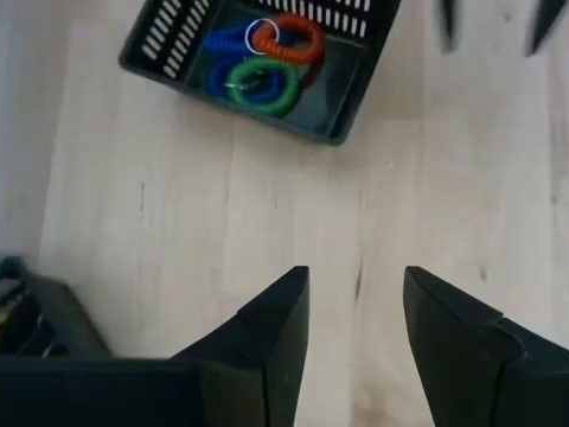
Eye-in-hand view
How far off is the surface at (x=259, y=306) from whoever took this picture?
7.9 centimeters or so.
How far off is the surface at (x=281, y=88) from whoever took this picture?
28.7 centimeters or so.
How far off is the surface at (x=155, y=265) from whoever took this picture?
28.8 centimeters or so.
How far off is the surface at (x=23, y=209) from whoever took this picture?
30.7 centimeters or so.
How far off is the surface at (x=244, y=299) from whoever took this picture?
27.6 centimeters or so.
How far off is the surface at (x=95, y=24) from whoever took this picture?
32.2 centimeters or so.
